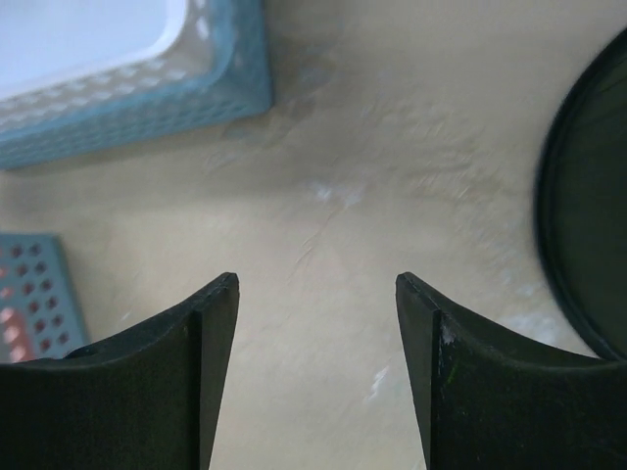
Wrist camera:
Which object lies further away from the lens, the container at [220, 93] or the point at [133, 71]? container at [220, 93]
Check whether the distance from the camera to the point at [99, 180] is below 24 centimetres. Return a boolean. False
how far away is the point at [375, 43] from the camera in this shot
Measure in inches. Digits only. 9.6
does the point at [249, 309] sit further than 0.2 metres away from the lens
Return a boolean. True
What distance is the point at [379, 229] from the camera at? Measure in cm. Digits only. 25.0
